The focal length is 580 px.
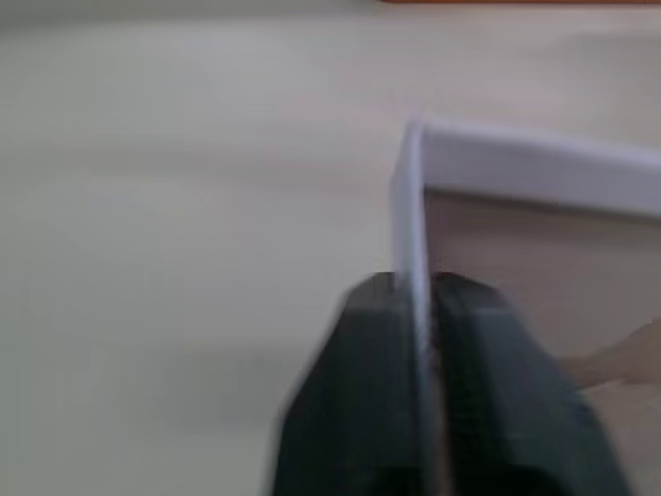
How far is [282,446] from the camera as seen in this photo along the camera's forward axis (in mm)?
64

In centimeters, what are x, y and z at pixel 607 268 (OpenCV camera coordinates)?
(5.8, 0.4, 11.8)

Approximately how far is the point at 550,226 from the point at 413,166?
36 millimetres

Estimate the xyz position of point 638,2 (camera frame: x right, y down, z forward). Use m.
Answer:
(0.139, -0.111, 0.252)

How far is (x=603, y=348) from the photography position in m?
0.108

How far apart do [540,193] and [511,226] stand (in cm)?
1.1

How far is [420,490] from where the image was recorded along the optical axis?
64mm

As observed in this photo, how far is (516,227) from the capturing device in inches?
4.63

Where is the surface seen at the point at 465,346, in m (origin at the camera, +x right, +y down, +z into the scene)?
(0.016, 0.012, 0.069)

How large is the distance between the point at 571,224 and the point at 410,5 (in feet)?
0.446

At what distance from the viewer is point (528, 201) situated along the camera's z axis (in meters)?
0.121

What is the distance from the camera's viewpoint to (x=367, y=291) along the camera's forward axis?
3.34 inches

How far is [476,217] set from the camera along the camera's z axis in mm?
117

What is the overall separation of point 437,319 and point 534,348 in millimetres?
14

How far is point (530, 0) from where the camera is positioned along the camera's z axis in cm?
23.8

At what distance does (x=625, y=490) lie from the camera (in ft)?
0.188
